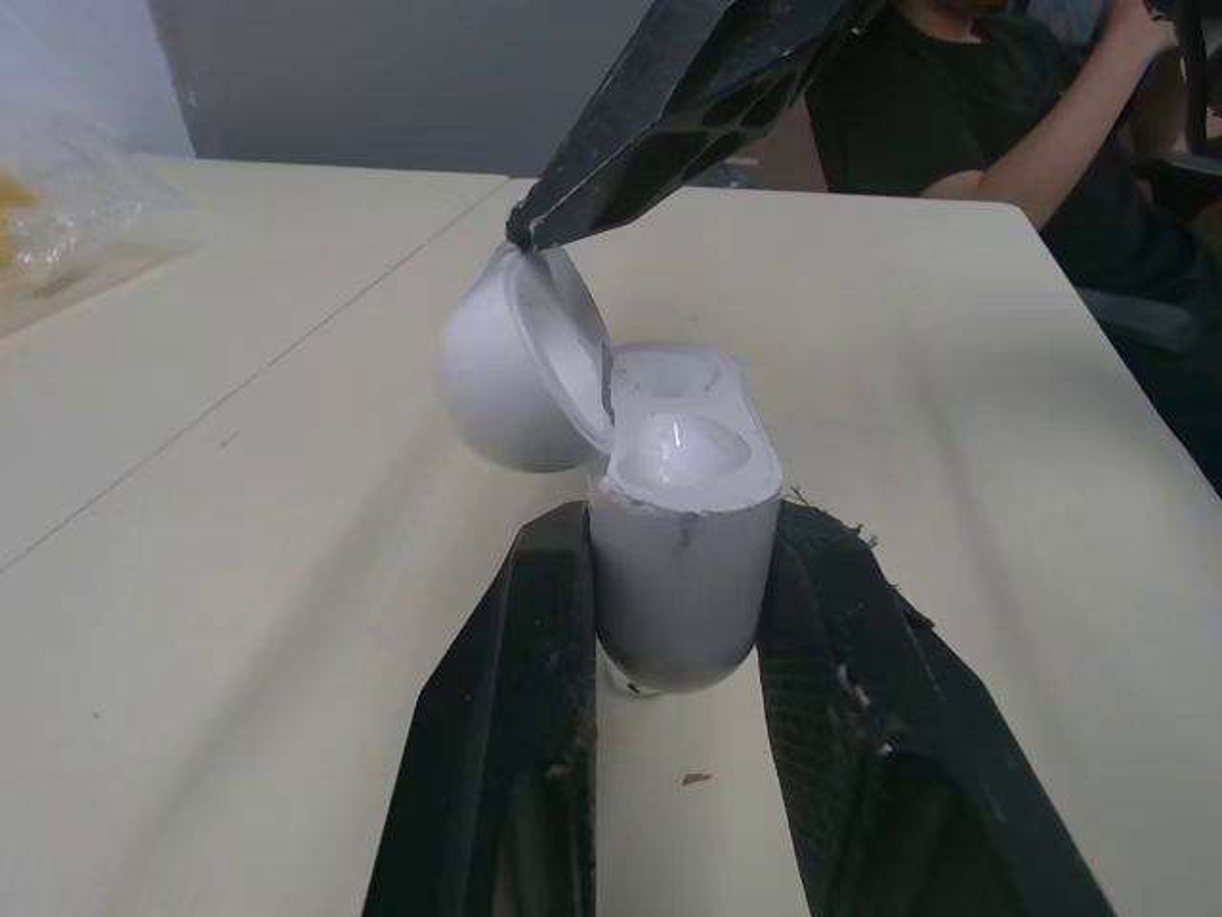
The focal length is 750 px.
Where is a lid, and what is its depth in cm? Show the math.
Pixel: (524, 339)
Edge pixels: (523, 252), (529, 468)
Size in the image = √((529 - 523)² + (468 - 252)²) = 216 px
Real size ≈ 2.4 cm
Depth = focal length · real size / size in the image = 750 · 2.4 / 216 = 8.3 cm
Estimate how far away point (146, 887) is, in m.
0.157
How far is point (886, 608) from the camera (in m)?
0.068
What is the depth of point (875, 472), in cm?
26.9
